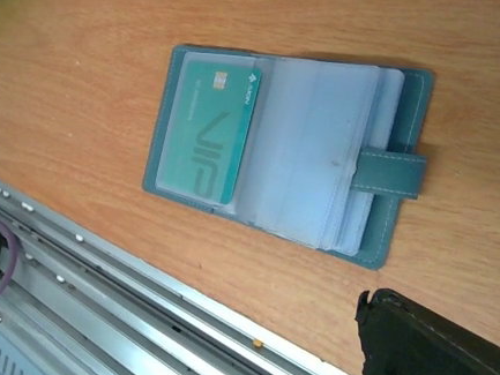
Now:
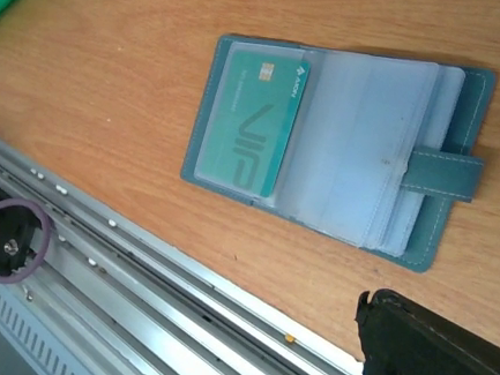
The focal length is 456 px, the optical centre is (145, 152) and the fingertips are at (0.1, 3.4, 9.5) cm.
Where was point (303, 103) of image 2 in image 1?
[256, 109]
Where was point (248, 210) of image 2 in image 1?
[210, 218]
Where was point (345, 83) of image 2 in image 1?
[294, 89]
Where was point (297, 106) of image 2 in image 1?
[251, 113]
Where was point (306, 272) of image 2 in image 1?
[268, 276]
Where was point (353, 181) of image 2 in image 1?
[307, 184]
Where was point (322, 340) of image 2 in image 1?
[288, 343]
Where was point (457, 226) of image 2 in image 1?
[407, 223]
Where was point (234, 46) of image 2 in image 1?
[188, 56]
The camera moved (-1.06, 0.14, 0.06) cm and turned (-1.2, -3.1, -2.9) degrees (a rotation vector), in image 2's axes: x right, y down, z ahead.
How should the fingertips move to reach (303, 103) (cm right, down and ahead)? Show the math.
Match in image 1: (256, 109)
Lens distortion: small
Corrected for the turn = (256, 109) rotated by (1.2, 3.1, 2.9) degrees = (285, 105)
Disparity in x = 285 - 303 = -18 px
Pixels from centre = 285 - 145 = 140 px
Depth = (focal length * move right - pixels from centre * move ahead) / disparity = (456 * (-1.06) - 140 * 0.06) / (-18) = (-483.36 - 8.4) / (-18) = -491.76 / (-18) = 27.3 cm
Right of the camera = (x - centre x) * depth / focal length = (303 - 145) * 27.3 / 456 = 9.5 cm
Down from the camera = (y - centre y) * depth / focal length = (103 - 152) * 27.3 / 456 = -2.9 cm
Offset = (right, down, depth) - fingertips = (9.5, -2.9, 27.3) - (0.1, 3.4, 9.5) = (9.4, -6.3, 17.8) cm
Between the fingers? no
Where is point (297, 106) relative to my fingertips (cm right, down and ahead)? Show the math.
Match in image 1: (251, 113)
Lens distortion: small, but the point shifts too little to triangulate reliably
Depth ≈ 26.6 cm
Right of the camera = (x - centre x) * depth / focal length = (297 - 145) * 26.6 / 456 = 8.9 cm
Down from the camera = (y - centre y) * depth / focal length = (106 - 152) * 26.6 / 456 = -2.7 cm
Offset = (right, down, depth) - fingertips = (8.9, -2.7, 26.6) - (0.1, 3.4, 9.5) = (8.8, -6.1, 17.1) cm
Between the fingers? no
